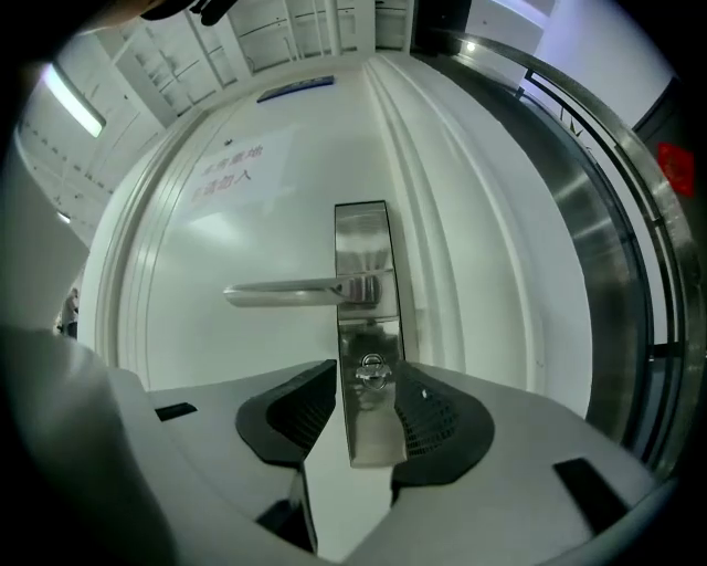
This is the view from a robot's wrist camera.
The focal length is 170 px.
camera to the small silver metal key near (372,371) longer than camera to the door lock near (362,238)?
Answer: No
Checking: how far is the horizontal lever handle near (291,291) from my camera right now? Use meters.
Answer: Along the camera's viewing axis, the horizontal lever handle near (291,291) is 0.122 meters out.
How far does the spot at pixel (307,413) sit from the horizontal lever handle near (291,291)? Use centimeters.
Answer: Measured point to point, the horizontal lever handle near (291,291) and the spot at pixel (307,413) are 8.3 centimeters apart.
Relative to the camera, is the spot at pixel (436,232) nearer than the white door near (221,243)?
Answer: Yes
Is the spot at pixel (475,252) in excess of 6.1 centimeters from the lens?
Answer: Yes
